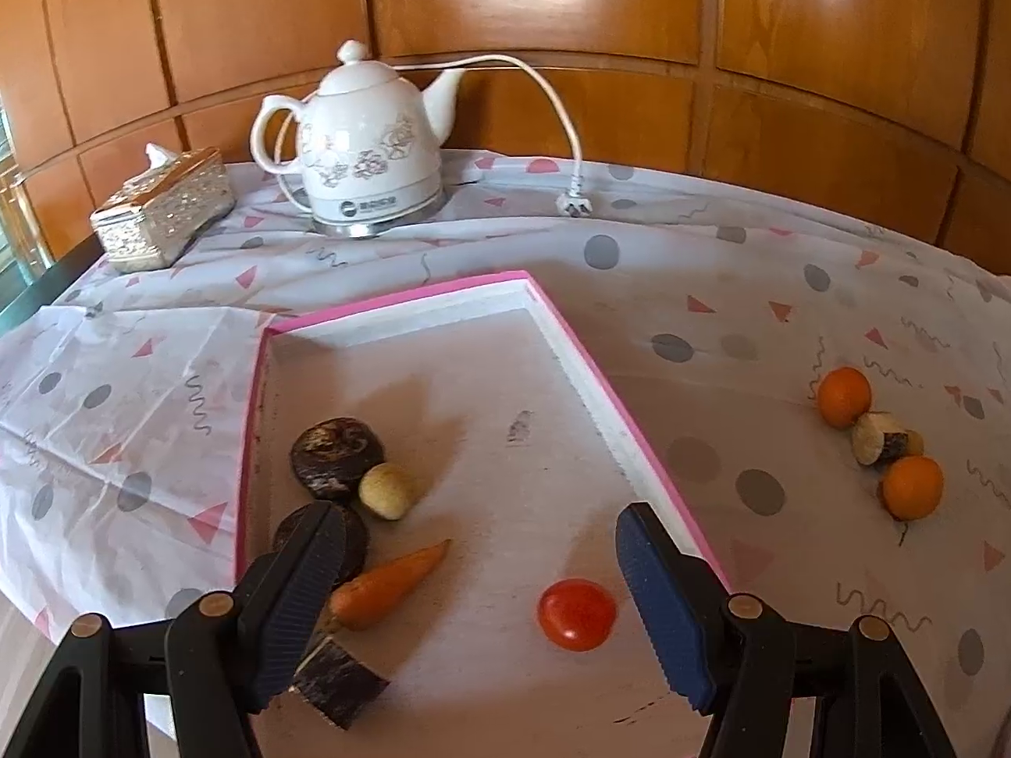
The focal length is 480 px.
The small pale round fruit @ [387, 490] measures 0.022 metres across.
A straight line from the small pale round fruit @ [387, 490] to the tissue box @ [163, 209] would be 0.474 metres long.
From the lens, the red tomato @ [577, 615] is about 0.160 metres away.
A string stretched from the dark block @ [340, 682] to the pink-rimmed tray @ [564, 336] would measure 0.213 metres.
